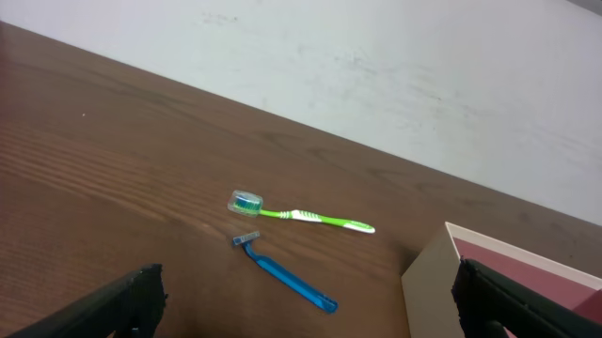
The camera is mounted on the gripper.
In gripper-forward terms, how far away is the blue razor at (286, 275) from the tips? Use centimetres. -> 14.6 cm
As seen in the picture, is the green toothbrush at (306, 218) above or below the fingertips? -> above
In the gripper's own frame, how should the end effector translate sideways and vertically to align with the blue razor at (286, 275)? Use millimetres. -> left: 16 mm, down: 146 mm
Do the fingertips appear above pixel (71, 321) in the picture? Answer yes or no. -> yes
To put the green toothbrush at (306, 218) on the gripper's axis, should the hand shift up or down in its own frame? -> down
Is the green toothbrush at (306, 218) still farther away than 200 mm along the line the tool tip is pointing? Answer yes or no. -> yes
